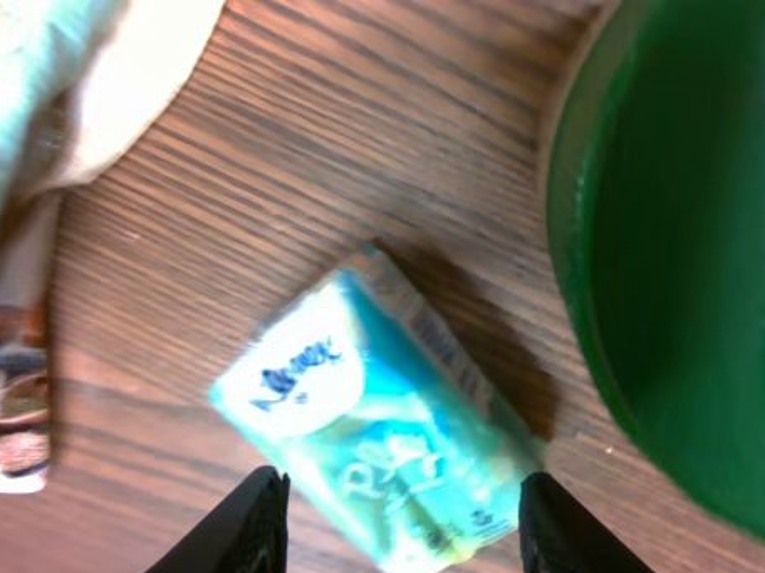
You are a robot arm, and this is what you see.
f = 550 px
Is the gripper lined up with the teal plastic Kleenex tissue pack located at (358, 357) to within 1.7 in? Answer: Yes.
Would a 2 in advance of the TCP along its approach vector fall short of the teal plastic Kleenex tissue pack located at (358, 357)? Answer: No.
